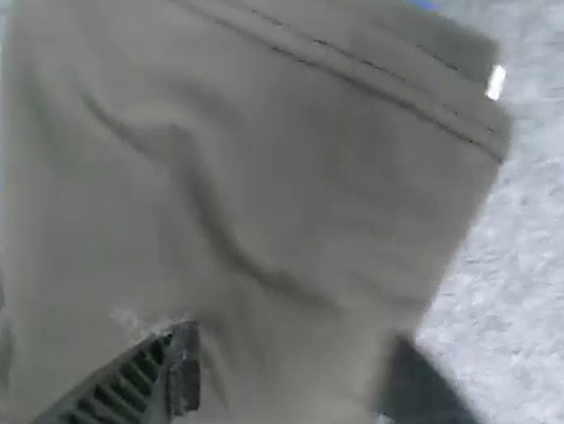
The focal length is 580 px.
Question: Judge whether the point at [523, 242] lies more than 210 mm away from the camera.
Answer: Yes.

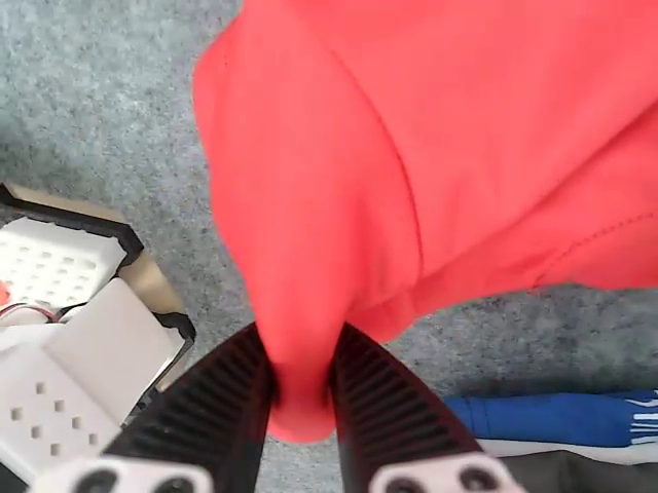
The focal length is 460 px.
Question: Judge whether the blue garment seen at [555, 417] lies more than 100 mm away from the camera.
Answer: Yes.

